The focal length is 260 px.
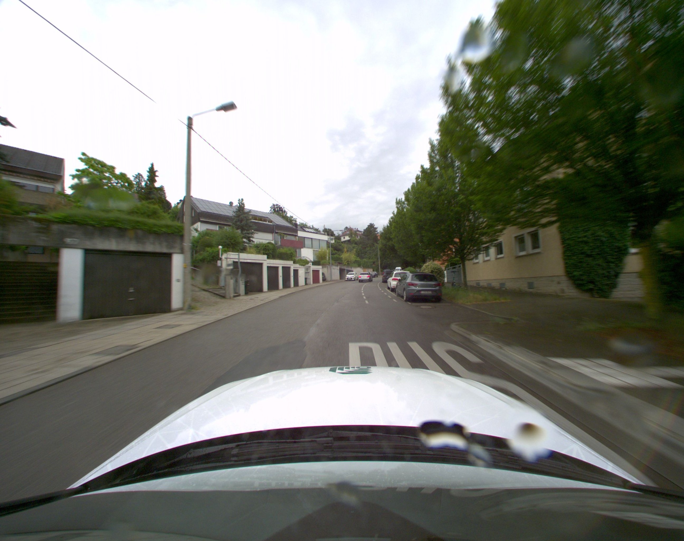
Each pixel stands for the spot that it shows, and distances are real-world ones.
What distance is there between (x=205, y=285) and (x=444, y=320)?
16.7 metres

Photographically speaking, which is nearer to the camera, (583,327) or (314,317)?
(583,327)

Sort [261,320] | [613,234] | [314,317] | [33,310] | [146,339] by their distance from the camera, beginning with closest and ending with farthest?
[146,339] → [261,320] → [314,317] → [33,310] → [613,234]

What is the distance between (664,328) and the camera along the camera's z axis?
4903mm

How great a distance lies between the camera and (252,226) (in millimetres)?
34613

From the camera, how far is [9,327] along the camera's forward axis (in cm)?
799

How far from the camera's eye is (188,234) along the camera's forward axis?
10.4 meters

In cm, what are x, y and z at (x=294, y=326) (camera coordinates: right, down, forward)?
(-146, 159, 719)

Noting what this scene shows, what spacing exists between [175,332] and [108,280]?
16.4 ft

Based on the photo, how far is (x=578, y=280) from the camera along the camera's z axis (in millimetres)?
10885

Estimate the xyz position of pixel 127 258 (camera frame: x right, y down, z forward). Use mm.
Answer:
(-8065, -370, 9409)

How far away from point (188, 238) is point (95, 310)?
3766 mm

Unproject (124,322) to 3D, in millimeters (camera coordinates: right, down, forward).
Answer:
(-7146, 1683, 8224)

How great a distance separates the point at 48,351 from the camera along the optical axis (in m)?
5.00

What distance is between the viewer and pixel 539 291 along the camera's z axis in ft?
41.4

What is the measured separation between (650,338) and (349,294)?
13.1 metres

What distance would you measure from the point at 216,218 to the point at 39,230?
29.1 metres

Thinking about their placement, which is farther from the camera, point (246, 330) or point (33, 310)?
point (33, 310)

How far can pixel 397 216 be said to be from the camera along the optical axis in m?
21.6

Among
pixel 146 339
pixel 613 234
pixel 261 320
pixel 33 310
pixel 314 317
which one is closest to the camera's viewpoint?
pixel 146 339

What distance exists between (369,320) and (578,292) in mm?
9753

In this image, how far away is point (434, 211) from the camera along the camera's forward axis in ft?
40.3

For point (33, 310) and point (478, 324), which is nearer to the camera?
point (478, 324)
